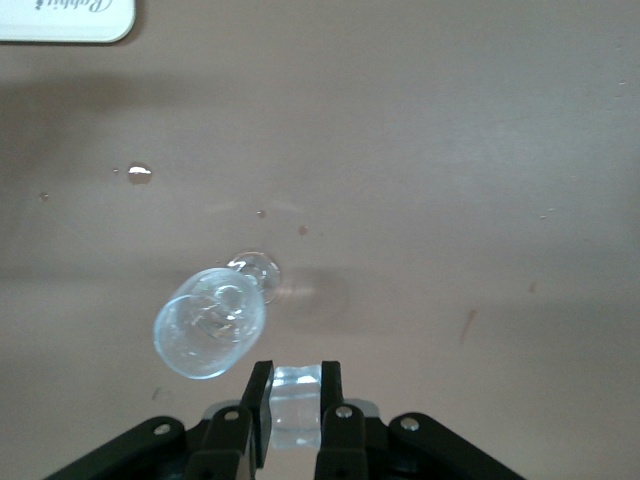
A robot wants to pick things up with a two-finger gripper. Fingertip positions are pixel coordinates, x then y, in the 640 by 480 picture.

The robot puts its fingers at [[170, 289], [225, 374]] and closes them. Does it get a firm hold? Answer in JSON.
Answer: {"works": true}

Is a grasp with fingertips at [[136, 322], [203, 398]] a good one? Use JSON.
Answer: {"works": false, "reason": "slips"}

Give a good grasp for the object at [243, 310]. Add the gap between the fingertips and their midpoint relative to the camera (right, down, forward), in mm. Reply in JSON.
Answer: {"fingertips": [[169, 290], [231, 372]], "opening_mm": 87, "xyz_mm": [-102, 76, 324]}

